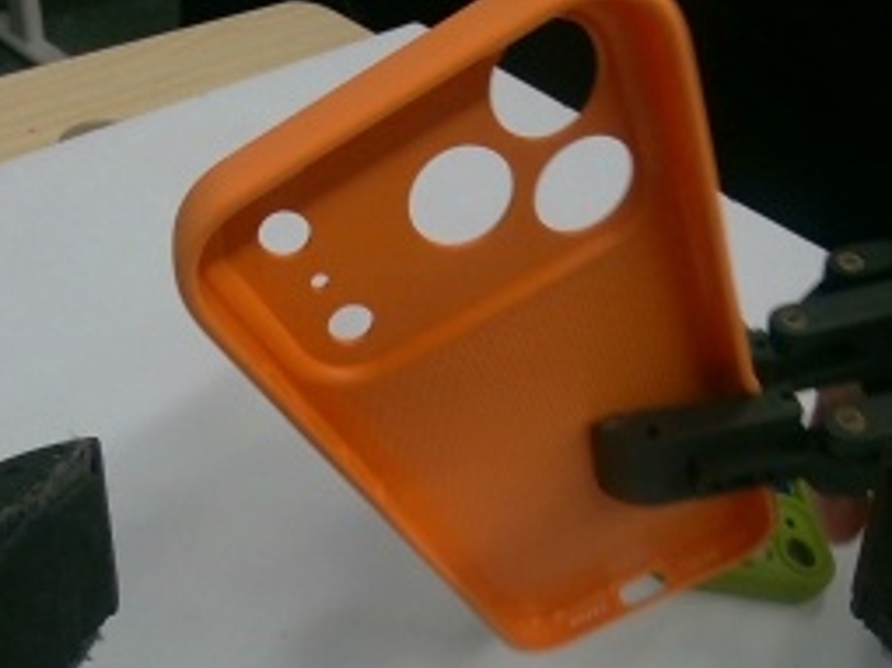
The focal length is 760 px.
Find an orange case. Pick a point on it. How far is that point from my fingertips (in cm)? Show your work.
Where the fingertips would meet: pixel (481, 466), depth ≈ 11.4 cm
Orange case: pixel (547, 327), depth ≈ 13.7 cm
Ahead = object depth - fingertip depth = 13.7 - 11.4 = 2.3 cm
Right of the fingertips ≈ 1.4 cm
Down from the fingertips ≈ -2.4 cm
Straight-line distance = sqrt(ahead^2 + right^2 + down^2) = sqrt(2.3^2 + 1.4^2 + (-2.4)^2) = 3.6 cm
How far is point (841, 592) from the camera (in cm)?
28.7
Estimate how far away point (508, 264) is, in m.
0.13
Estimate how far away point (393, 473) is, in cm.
15.1
